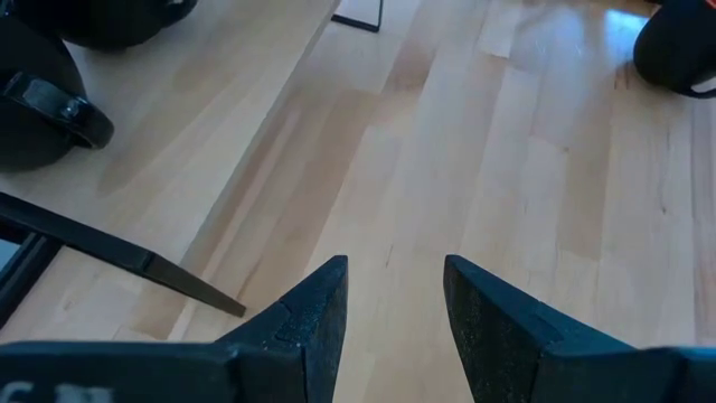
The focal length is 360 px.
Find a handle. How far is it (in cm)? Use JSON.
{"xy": [34, 93], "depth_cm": 18.4}
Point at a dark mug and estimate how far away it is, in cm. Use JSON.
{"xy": [675, 48], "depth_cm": 42.1}
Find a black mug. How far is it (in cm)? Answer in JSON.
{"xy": [101, 24], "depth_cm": 23.8}
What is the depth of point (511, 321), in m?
0.067
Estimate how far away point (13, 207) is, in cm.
19.8
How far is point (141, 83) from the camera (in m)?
0.263
